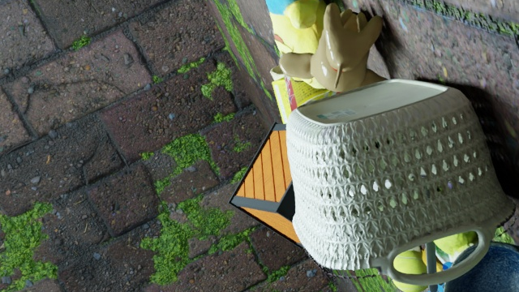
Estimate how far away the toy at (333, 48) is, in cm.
80.5
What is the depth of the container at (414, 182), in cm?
69.4
